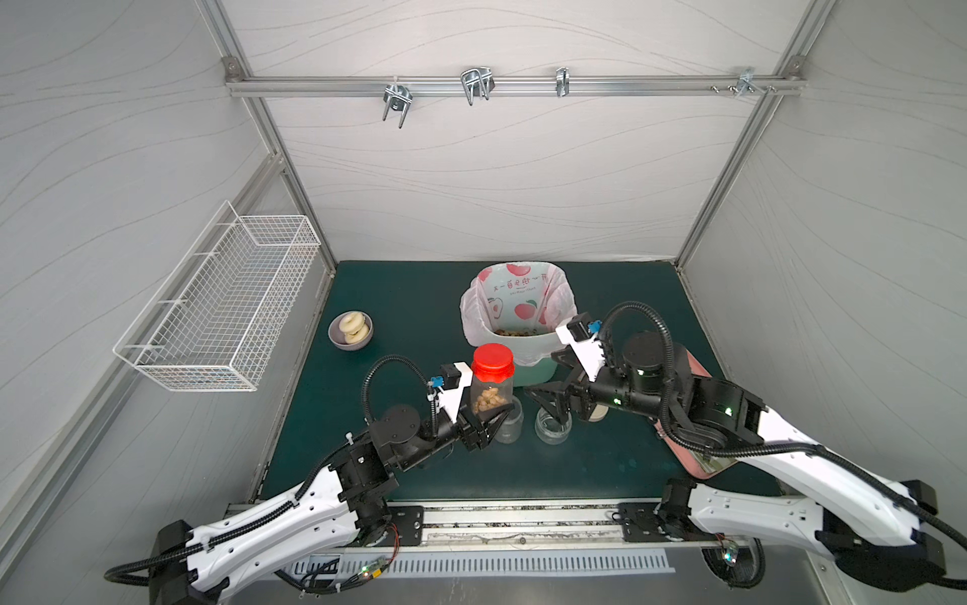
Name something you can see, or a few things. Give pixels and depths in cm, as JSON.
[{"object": "white vent strip", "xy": [602, 562], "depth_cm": 71.4}, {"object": "grey bowl with buns", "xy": [351, 330], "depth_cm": 98.5}]
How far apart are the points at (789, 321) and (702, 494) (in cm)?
45.1
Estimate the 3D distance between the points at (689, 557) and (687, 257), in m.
0.866
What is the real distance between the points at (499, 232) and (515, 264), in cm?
33.8
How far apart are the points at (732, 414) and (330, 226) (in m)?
1.133
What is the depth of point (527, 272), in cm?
88.6
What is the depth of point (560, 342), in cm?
53.7
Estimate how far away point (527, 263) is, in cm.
87.8
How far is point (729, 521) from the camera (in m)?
0.584
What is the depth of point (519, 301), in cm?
93.7
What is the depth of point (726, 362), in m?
1.065
